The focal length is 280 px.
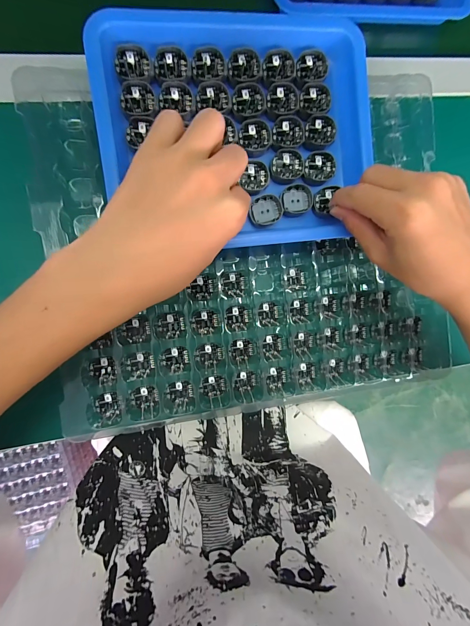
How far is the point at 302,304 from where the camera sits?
0.941 feet

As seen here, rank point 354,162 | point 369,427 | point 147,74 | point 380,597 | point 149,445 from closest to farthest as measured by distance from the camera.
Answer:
1. point 380,597
2. point 147,74
3. point 354,162
4. point 149,445
5. point 369,427

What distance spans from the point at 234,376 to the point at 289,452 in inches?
5.98

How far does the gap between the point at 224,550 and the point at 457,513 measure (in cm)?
21.9

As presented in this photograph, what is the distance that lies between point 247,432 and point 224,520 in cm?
10.3

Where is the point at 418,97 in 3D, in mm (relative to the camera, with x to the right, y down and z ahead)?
(178, -210, 277)

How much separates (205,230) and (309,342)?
0.586ft

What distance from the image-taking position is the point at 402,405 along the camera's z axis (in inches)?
47.44

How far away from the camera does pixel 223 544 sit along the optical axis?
0.247m

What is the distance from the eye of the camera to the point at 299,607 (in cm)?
18.8

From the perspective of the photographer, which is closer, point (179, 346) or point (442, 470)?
point (179, 346)

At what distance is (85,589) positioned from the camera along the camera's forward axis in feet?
0.609

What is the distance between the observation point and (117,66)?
0.219 metres

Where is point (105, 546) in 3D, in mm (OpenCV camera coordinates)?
(-96, 172, 209)

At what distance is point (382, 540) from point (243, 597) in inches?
4.62

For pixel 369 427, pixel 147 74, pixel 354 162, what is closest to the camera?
pixel 147 74

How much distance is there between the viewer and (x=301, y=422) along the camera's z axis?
0.369 meters

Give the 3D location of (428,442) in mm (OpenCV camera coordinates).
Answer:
(832, 560, 1223)

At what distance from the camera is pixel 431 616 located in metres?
0.180

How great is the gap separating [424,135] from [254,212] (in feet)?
0.653

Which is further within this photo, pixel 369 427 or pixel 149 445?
pixel 369 427

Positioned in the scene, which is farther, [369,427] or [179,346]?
[369,427]

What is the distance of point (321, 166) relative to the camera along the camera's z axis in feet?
0.836
